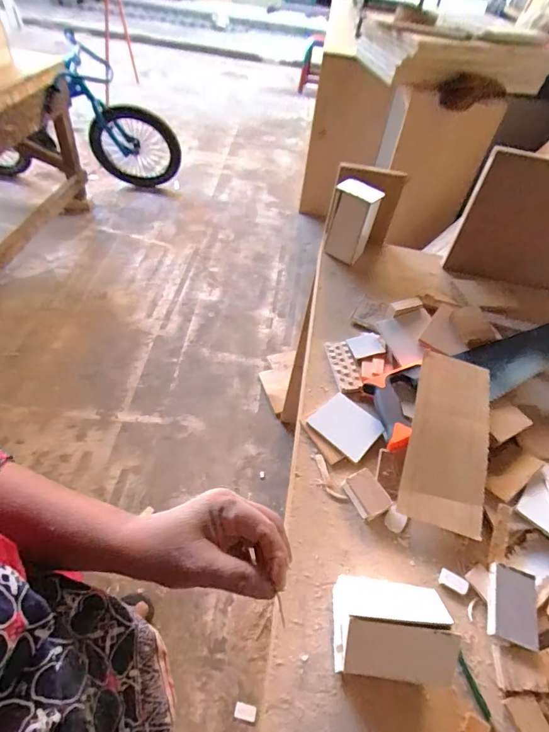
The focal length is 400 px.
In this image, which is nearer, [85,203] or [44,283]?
[44,283]

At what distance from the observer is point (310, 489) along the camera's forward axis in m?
0.527

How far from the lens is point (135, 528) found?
1.014ft

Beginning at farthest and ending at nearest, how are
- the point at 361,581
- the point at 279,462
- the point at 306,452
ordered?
the point at 279,462, the point at 306,452, the point at 361,581

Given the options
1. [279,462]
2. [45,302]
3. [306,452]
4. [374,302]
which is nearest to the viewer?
[306,452]

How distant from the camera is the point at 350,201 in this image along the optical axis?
0.758 meters

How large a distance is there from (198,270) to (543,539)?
1970 millimetres

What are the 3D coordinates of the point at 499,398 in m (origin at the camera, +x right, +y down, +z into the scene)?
(0.331, 0.048, 0.594)

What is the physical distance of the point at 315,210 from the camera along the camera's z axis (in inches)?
99.31

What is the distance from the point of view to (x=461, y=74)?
149.3 cm

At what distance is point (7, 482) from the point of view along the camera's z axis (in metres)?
0.334

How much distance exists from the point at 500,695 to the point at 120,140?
273.1 cm

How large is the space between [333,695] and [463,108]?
76.90 inches

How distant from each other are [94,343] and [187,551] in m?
1.698

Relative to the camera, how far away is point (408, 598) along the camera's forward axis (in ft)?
1.338

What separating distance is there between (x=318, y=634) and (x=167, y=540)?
0.779 feet

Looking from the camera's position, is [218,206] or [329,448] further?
[218,206]

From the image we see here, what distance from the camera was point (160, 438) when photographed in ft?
5.037

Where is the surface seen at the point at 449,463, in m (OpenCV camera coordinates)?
(0.228, 0.127, 0.528)

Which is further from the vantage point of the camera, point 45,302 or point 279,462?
point 45,302

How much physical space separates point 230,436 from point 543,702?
48.27 inches

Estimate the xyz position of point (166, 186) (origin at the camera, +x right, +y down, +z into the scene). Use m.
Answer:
(-0.698, -1.162, 2.613)

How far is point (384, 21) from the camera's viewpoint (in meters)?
1.722
